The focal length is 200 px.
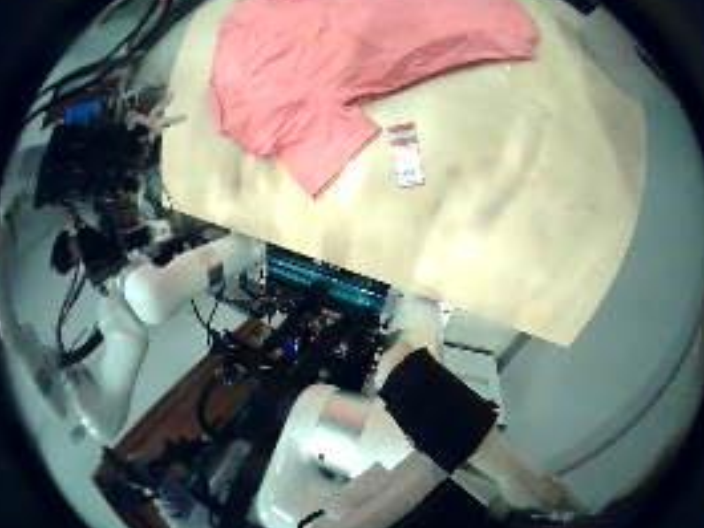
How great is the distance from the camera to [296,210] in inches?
14.54

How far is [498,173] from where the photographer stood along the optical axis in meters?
0.227

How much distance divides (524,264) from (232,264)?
0.570 metres

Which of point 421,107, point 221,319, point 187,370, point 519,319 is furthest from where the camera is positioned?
point 221,319

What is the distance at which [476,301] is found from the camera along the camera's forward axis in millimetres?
308

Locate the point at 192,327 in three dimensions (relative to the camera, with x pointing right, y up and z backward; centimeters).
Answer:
(-139.6, -54.0, -140.7)

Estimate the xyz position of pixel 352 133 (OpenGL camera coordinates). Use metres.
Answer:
(-0.001, 0.200, -0.277)

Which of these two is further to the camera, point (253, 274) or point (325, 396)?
point (253, 274)

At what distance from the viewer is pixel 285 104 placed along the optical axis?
10.48 inches

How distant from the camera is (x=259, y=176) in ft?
1.207

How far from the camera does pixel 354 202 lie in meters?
0.323

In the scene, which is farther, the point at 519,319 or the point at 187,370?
the point at 187,370

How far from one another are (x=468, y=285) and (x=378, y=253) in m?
0.163

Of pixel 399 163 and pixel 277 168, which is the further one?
pixel 277 168

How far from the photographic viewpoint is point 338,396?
0.604 ft

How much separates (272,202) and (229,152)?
16.8 centimetres

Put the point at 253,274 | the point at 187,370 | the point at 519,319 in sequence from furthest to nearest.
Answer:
the point at 187,370 → the point at 253,274 → the point at 519,319

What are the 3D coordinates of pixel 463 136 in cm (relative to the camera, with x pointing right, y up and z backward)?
(15.3, 17.8, -22.6)

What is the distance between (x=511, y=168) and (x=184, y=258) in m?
0.585

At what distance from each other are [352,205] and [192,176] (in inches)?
19.03

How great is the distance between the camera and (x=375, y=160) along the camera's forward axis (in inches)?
11.21

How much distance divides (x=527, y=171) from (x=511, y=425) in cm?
118.7

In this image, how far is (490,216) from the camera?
254 millimetres
